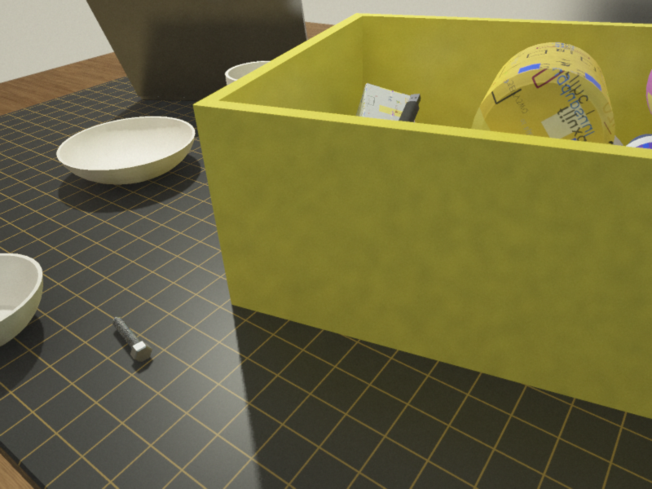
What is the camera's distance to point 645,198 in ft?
0.83

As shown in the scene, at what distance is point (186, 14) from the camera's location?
720mm

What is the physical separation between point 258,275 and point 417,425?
0.16 meters

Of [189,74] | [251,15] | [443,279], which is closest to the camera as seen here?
[443,279]

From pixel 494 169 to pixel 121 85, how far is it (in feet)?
2.84

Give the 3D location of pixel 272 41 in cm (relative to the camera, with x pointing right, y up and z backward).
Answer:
(-7.7, 29.1, -73.9)

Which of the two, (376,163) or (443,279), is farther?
(443,279)

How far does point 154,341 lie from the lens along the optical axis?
1.300ft

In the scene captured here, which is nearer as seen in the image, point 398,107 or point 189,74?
point 398,107

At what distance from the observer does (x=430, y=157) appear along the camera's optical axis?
0.29 meters

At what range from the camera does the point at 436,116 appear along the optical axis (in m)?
0.57

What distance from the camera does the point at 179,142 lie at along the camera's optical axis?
2.212 feet

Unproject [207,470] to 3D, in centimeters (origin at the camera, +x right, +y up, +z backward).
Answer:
(-7.0, -13.4, -30.5)

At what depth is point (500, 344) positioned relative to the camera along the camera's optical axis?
0.34 m

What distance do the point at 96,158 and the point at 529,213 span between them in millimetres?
562

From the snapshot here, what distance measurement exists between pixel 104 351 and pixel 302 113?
23.5 centimetres

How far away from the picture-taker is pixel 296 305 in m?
0.40
